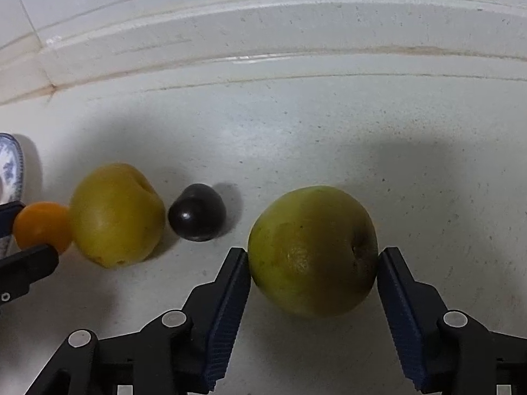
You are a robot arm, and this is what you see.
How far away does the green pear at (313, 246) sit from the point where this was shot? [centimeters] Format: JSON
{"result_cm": 10.0}
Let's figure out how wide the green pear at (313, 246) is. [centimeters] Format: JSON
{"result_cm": 4.4}
